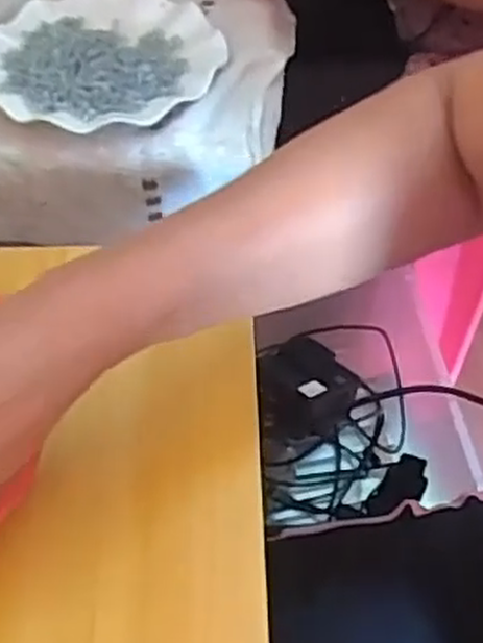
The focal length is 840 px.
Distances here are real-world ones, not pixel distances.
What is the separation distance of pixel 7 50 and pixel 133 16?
0.108 meters

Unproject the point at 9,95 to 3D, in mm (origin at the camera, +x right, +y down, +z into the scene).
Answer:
(-170, -167, 620)

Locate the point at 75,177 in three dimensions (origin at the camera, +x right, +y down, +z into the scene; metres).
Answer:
(-0.120, -0.104, 0.609)

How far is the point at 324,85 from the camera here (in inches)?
29.22

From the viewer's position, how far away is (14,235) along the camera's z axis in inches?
25.03

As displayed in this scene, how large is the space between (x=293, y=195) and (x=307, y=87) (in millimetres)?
413

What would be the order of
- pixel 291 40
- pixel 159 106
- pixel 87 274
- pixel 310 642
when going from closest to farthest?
pixel 87 274, pixel 310 642, pixel 159 106, pixel 291 40

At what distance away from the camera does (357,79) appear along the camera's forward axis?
0.750m

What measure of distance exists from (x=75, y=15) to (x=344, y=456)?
0.451 m

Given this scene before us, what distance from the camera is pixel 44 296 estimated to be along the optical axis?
313mm

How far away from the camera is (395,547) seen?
51.0cm

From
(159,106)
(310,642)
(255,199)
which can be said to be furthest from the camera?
(159,106)

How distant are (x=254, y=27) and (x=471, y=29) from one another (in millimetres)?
230

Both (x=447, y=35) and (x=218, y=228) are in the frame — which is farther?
(x=447, y=35)

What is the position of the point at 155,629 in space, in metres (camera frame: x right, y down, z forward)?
(-0.036, 0.130, 0.362)

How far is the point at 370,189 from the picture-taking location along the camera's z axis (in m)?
0.359

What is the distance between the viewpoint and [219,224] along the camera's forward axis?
1.133ft

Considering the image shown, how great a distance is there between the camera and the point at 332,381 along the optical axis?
2.445 feet

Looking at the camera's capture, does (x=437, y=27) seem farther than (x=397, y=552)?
Yes

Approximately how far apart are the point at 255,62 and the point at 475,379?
0.647m

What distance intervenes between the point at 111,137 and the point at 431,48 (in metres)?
0.360

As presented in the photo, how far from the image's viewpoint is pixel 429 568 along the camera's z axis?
0.497 meters

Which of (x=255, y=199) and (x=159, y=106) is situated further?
(x=159, y=106)
